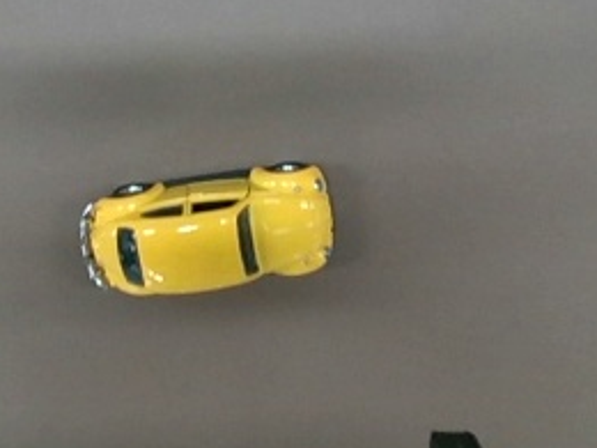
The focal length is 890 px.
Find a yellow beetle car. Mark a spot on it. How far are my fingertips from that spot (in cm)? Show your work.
Where the fingertips would meet: at (169, 447), depth ≈ 16.4 cm
Yellow beetle car: at (200, 233), depth ≈ 36.8 cm
Forward = object depth - fingertip depth = 36.8 - 16.4 = 20.4 cm
Right of the fingertips ≈ 0.0 cm
Down from the fingertips ≈ -1.2 cm
Distance = √(forward² + right² + down²) = √(20.4² + 0.0² + (-1.2)²) = 20.4 cm
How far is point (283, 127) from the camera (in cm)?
39.1
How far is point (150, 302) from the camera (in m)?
0.41
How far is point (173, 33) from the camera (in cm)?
38.2
